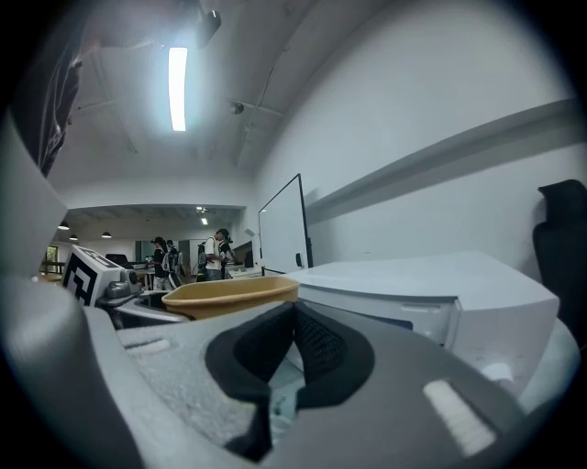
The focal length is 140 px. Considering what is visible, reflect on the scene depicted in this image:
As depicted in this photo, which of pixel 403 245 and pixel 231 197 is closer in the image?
pixel 403 245

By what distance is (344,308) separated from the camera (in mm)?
182

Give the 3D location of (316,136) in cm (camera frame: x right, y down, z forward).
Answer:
(22.3, -97.0, 119.9)

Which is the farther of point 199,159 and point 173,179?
point 199,159

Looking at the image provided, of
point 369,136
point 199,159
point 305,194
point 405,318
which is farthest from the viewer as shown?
point 199,159

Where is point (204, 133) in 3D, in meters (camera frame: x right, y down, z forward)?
(-1.680, -1.895, 2.002)

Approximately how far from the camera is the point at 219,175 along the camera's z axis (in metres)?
2.784

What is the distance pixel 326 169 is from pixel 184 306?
1247mm

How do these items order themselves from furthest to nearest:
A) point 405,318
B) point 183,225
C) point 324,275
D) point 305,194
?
1. point 183,225
2. point 305,194
3. point 324,275
4. point 405,318

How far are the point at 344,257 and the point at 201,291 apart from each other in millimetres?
1152

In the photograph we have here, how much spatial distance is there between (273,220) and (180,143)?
8.949ft

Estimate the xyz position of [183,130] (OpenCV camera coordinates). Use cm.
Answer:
(-160.2, -150.2, 141.0)

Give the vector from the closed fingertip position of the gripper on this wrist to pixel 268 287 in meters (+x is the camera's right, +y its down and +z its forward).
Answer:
(-0.040, 0.043, 0.132)

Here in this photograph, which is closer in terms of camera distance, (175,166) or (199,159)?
(175,166)

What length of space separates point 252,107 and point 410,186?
2.169 metres

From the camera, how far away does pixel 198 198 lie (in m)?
2.512

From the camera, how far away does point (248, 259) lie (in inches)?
136.76

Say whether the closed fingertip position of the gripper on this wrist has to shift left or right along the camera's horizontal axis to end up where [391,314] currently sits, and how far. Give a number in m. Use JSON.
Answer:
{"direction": "right", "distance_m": 0.121}

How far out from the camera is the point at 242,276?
2176 mm

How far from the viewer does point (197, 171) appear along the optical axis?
253.3 cm

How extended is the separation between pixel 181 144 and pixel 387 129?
348.7cm

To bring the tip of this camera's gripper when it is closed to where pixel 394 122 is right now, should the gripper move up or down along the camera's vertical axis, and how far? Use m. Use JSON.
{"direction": "up", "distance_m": 0.721}

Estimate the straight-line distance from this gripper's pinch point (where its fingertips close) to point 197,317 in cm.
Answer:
8.8

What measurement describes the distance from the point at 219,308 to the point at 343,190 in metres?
1.122

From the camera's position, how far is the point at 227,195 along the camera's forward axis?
9.291 ft

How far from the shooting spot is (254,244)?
314.1cm

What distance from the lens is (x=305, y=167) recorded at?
1376mm
